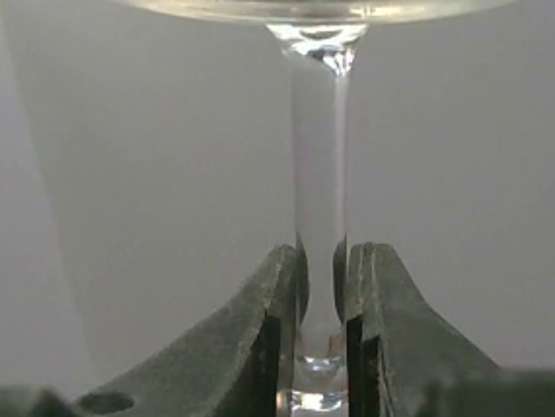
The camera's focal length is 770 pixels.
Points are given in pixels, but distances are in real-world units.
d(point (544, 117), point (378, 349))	52 centimeters
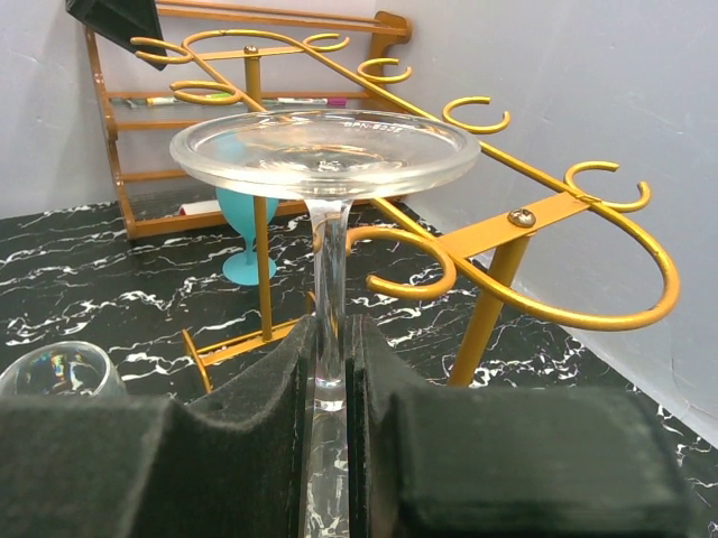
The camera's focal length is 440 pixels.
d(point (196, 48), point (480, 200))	52 centimeters
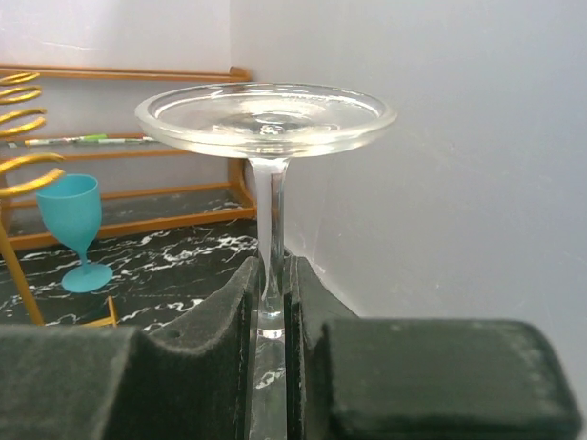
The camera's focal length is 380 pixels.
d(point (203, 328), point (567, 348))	40 centimeters
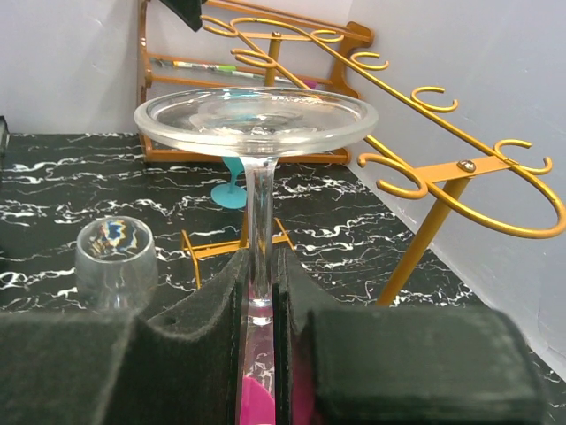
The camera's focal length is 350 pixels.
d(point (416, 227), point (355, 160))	24 centimeters
